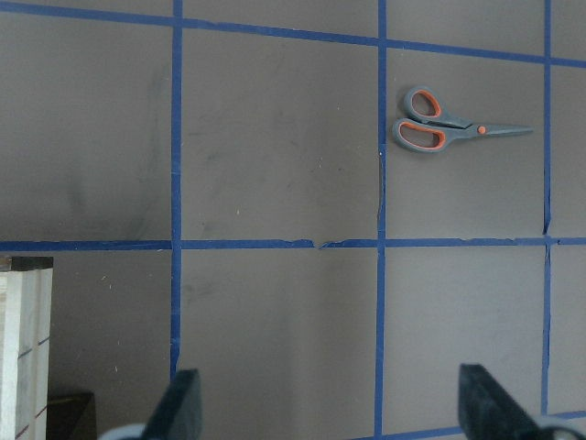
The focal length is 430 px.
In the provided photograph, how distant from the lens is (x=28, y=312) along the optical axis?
0.961ft

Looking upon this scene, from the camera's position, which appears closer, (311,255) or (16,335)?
(16,335)

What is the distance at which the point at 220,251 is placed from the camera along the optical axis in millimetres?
467

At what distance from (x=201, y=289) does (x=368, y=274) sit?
194 mm

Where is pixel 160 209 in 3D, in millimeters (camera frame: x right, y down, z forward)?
(-142, -13, 453)

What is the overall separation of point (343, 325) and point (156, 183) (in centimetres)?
26.6

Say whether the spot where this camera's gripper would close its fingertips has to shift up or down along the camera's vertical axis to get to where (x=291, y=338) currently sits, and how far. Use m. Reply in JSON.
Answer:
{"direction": "down", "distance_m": 0.076}

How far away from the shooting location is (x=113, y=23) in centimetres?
43.8

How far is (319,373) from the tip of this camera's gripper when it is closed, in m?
0.355

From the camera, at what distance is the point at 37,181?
425 millimetres

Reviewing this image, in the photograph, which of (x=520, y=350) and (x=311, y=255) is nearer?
(x=311, y=255)

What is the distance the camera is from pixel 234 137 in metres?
0.468

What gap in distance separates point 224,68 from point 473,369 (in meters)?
0.413

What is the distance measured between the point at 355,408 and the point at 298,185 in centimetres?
27.3

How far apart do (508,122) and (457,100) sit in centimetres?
7.8

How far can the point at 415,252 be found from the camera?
520 mm

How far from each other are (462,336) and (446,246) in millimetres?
118

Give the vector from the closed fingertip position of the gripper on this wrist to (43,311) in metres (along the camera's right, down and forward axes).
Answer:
(-0.201, 0.010, 0.159)

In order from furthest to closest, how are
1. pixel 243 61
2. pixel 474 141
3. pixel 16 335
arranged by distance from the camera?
1. pixel 474 141
2. pixel 243 61
3. pixel 16 335

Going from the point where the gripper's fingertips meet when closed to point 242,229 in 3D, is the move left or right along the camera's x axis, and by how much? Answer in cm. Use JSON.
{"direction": "left", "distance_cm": 7.0}

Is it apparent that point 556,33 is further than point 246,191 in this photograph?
Yes

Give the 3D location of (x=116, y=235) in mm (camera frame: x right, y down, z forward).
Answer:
(-185, 14, 443)

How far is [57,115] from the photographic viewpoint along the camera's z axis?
0.428 metres

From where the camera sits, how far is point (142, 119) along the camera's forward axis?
44.6 cm

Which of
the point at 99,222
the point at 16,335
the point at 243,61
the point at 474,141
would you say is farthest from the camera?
the point at 474,141

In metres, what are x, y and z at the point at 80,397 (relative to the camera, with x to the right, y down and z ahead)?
(-0.218, 0.179, 0.431)

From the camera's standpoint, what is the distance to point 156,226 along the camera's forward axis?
17.80 inches
